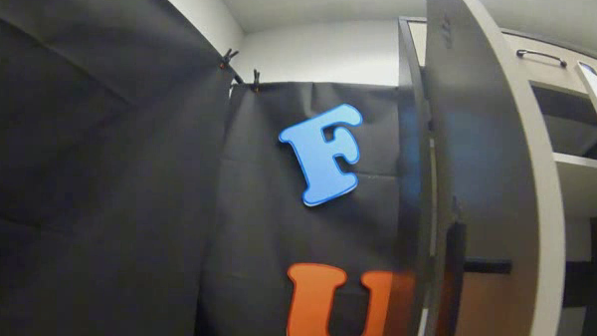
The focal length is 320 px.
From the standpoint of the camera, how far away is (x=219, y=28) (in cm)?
186.0

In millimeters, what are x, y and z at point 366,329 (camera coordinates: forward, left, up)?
(759, -203, -492)

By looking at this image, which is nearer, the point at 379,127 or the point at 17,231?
the point at 17,231

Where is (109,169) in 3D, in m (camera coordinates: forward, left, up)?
(0.573, 0.384, 0.009)

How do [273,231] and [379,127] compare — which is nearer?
[273,231]

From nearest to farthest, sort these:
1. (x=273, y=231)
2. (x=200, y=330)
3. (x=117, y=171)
(x=117, y=171), (x=200, y=330), (x=273, y=231)

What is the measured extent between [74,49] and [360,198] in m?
0.863

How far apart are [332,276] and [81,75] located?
837 mm

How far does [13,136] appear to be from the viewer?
14.13 inches

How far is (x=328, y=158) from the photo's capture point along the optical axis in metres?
1.013

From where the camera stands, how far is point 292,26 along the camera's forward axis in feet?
6.929

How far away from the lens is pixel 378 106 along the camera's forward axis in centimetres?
111.0

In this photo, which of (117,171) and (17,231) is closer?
(17,231)

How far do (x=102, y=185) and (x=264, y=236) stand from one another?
1.586ft

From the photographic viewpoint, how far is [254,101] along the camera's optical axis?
3.797ft

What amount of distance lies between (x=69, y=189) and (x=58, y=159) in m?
0.070

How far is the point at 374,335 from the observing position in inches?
29.39

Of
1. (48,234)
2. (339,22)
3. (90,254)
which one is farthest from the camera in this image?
(339,22)

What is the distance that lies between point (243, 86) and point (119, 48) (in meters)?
0.648

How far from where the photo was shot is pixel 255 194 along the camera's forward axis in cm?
94.8

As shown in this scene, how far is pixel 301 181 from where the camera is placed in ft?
3.239

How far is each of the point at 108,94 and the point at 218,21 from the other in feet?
5.171

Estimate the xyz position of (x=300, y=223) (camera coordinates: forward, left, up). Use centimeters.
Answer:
(91.8, -0.9, -18.4)
